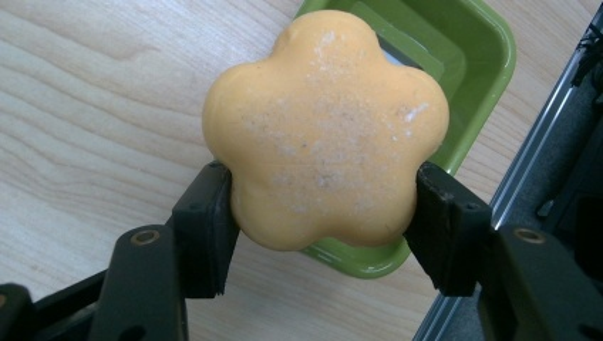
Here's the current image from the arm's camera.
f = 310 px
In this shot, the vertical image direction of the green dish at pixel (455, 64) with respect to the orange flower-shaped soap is up.
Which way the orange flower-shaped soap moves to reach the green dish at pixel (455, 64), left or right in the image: right.
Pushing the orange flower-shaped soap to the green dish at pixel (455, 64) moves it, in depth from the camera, farther
